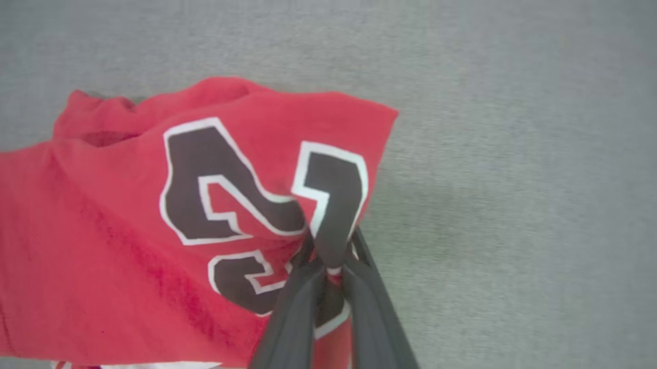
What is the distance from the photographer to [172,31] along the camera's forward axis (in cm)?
19.1

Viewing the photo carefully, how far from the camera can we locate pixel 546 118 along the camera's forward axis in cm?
19.3

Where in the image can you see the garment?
(102,214)

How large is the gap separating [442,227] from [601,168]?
141mm

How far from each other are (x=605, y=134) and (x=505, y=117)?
90mm

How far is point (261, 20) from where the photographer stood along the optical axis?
19.5 centimetres

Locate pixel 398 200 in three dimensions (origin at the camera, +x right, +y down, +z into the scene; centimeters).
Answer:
(4.8, 1.1, 17.5)

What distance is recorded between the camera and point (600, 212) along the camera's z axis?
18.2cm

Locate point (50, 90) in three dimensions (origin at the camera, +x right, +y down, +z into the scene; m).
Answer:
(-0.211, -0.071, 0.179)

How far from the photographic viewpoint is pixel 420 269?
0.556ft

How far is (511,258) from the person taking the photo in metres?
0.174

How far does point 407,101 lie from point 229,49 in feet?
0.457

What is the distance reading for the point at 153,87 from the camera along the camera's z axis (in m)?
0.180

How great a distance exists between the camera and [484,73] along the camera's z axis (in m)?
0.197

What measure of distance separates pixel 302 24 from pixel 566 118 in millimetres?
221
